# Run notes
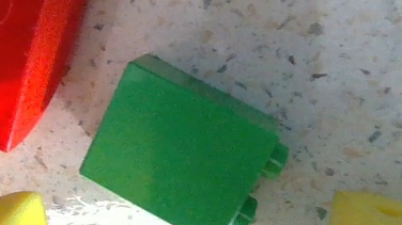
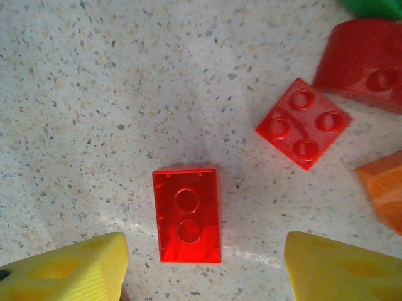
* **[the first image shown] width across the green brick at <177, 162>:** 4 centimeters.
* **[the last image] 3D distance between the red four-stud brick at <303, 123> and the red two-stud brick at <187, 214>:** 7 centimeters.
